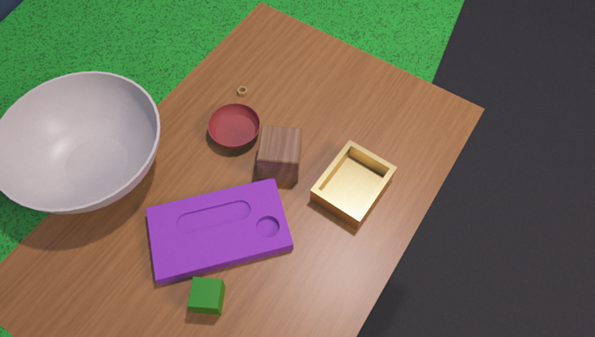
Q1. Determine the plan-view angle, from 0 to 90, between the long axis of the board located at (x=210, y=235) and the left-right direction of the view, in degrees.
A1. 16

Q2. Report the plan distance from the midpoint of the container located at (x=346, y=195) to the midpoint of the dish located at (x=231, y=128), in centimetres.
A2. 17.0

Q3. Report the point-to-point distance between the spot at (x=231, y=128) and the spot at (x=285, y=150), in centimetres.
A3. 10.4

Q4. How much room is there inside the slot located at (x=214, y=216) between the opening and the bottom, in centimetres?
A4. 0.4

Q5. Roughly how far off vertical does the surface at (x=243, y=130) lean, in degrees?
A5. 90

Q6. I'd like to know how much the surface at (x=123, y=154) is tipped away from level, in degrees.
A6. 1

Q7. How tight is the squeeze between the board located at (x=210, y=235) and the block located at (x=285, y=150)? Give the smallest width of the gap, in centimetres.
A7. 0.4

